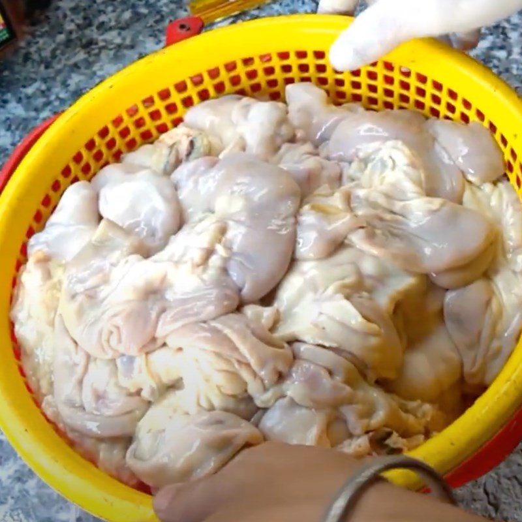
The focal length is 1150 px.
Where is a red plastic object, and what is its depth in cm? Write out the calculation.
Pixel: (183, 29)
Edges: (166, 37), (202, 20)
Size in the image = √((202 − 166)² + (37 − 20)²) = 40 px
Real size ≈ 3.3 cm
Distance from the camera = focal length × real size ÷ size in the image = 1150 × 3.3 ÷ 40 = 94.9 cm
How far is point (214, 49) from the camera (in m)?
0.895
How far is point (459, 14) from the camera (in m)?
0.760
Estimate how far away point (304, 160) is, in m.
0.868
